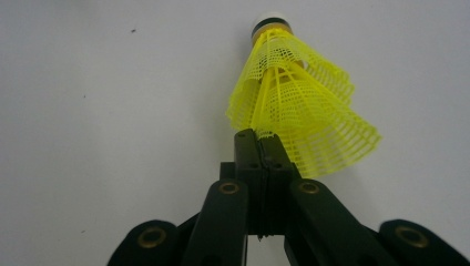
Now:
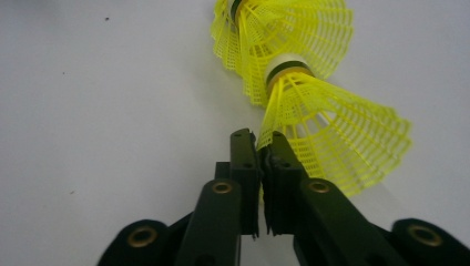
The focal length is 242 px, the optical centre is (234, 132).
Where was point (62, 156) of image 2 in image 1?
[77, 191]
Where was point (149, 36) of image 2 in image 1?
[174, 59]
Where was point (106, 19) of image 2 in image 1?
[133, 31]
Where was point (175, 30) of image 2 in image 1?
[203, 55]
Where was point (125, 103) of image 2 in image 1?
[140, 142]
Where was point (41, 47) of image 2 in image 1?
[66, 58]
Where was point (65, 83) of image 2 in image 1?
[86, 108]
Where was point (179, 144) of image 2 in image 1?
[184, 197]
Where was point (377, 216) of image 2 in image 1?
out of view
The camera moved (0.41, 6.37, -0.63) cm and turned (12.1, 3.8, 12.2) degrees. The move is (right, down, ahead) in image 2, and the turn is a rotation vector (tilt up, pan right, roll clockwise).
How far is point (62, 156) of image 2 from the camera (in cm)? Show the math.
Same point in image 1: (77, 191)
Lens distortion: small
Without the rotation = (77, 191) rotated by (-12.1, -3.8, -12.2) degrees = (61, 293)
Disparity in y = 293 − 156 = 137 px
Pixels from centre = 293 − 132 = 161 px
Depth = (focal length × move down − pixels from centre × move ahead) ÷ disparity = (242 × 6.37 − 161 × (-0.63)) ÷ 137 = (1541.54 − (-101.43)) ÷ 137 = 1642.97 ÷ 137 = 12.0 cm
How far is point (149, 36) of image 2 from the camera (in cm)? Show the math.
Same point in image 1: (174, 59)
Lens distortion: small
Without the rotation = (174, 59) rotated by (-12.1, -3.8, -12.2) degrees = (150, 126)
Disparity in y = 126 − 36 = 90 px
Pixels from centre = 126 − 132 = -6 px
Depth = (focal length × move down − pixels from centre × move ahead) ÷ disparity = (242 × 6.37 − (-6) × (-0.63)) ÷ 90 = (1541.54 − 3.78) ÷ 90 = 1537.76 ÷ 90 = 17.1 cm
